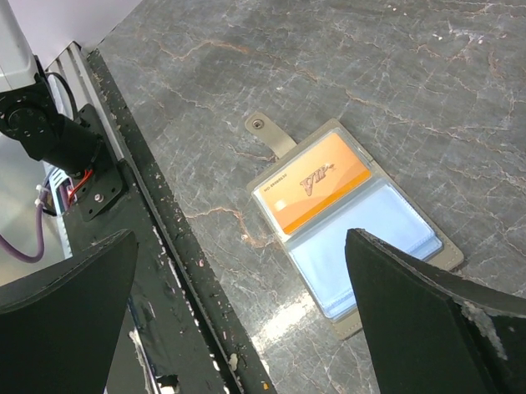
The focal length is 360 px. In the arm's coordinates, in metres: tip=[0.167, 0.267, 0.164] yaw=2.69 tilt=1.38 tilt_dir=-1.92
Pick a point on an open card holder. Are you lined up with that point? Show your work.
Open card holder: pixel (274, 139)
Spot straight below the gripper: (334, 297)
Error right in the image: about -0.042 m
Error up in the image: about 0.152 m
Image right, in the arm's axes = (cos(yaw), sin(yaw)) = (cos(2.69), sin(2.69)) = (-0.900, 0.436)
Image up, in the arm's axes = (-sin(yaw), cos(yaw)) = (-0.436, -0.900)
Move = error right * image right + error up * image up = -0.042 * (-0.900, 0.436) + 0.152 * (-0.436, -0.900) = (-0.028, -0.155) m
Goal = tip + move = (0.167, 0.267) + (-0.028, -0.155) = (0.139, 0.112) m
Distance to move = sqrt((-0.028)^2 + (-0.155)^2) = 0.158 m
Lined up (within 0.02 m)? 0.158 >= 0.02, so no
